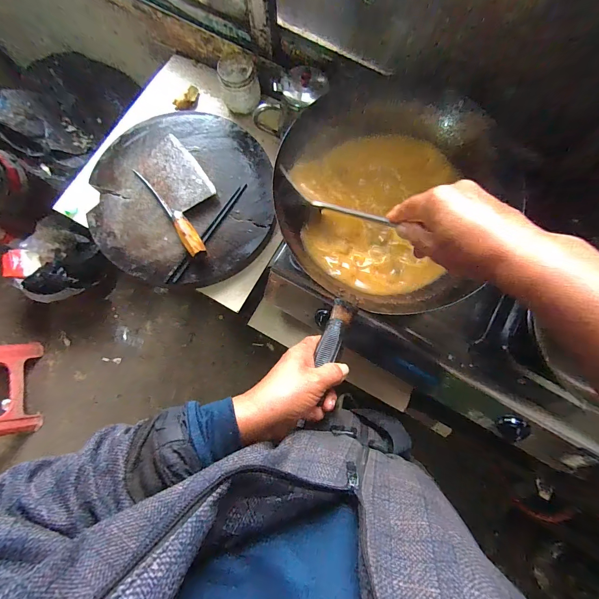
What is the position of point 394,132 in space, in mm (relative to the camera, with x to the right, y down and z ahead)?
(173, -303, 578)

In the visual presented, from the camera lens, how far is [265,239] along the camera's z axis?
634 millimetres

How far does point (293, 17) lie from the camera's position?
1.916ft

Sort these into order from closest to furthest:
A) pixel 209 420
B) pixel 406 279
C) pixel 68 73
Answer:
1. pixel 209 420
2. pixel 406 279
3. pixel 68 73

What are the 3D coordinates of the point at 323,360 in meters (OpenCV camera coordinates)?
(0.029, 0.074, 0.389)

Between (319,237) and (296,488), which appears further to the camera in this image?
(319,237)

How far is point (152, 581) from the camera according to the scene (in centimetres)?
15.0

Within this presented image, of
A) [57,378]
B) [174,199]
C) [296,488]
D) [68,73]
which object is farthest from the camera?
[57,378]

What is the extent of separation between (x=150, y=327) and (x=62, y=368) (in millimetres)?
383

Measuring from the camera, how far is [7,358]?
1226 millimetres

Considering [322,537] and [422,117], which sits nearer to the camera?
[322,537]

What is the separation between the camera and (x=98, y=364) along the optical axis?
1360 millimetres

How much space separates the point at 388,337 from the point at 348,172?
38.0 cm

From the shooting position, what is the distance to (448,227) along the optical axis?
0.898ft

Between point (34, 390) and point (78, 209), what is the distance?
3.400ft

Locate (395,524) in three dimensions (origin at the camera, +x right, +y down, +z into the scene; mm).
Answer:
(73, 171, 241)

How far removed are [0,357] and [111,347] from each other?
0.37 m

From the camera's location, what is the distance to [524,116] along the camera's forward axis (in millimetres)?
538

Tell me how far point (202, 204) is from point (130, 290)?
39.35 inches

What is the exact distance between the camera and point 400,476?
0.965 ft

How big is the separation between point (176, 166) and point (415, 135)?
45.5 cm

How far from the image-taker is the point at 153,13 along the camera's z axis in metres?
0.66

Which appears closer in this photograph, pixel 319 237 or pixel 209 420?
pixel 209 420
